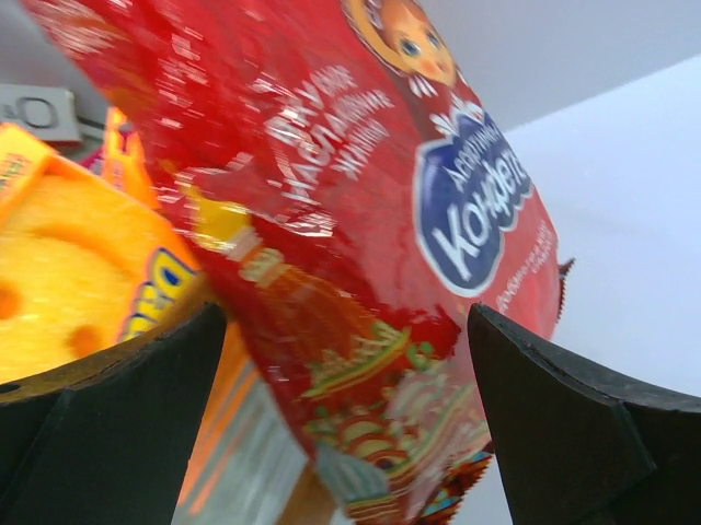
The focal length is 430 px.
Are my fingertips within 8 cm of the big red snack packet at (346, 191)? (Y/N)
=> Y
